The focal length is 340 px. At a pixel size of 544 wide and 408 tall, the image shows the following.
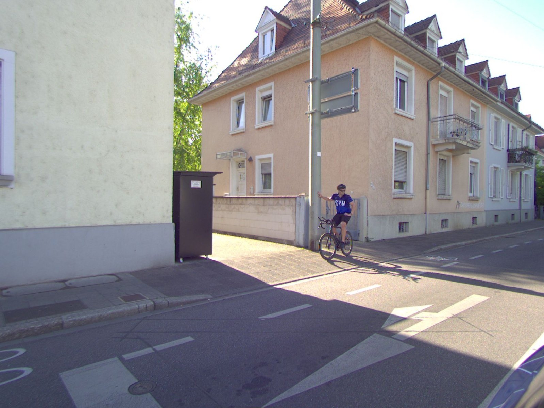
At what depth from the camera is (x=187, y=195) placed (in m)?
7.31

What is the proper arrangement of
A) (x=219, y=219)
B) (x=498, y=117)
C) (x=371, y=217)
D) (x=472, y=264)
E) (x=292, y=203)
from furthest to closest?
(x=498, y=117)
(x=219, y=219)
(x=371, y=217)
(x=292, y=203)
(x=472, y=264)

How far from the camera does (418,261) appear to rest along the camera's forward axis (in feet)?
29.0

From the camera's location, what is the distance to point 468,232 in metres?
16.1

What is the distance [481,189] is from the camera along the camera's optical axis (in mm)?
20233

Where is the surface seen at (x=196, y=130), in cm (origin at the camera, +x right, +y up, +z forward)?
(-676, 633, 2974)

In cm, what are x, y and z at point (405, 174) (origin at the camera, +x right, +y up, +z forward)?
(558, 122, 1447)

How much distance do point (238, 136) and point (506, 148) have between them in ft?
60.7

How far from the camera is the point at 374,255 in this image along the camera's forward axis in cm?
943

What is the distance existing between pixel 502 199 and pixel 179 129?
2489 centimetres

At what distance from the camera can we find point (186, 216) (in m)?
7.39

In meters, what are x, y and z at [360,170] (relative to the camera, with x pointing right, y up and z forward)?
(3.24, 1.20, 12.59)

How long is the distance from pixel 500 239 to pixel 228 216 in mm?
11199

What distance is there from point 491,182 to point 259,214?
17.3 meters

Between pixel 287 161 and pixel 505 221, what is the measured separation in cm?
1731

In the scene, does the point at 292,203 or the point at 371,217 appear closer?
the point at 292,203

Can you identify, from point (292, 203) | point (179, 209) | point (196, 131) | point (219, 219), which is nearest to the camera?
point (179, 209)

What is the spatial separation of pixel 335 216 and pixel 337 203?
14.0 inches

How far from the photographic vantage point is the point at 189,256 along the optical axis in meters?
7.97

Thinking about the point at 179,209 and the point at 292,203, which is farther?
the point at 292,203

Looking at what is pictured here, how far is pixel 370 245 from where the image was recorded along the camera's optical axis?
36.5ft

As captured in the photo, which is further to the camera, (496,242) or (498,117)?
(498,117)

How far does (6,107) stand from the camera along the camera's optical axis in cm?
515
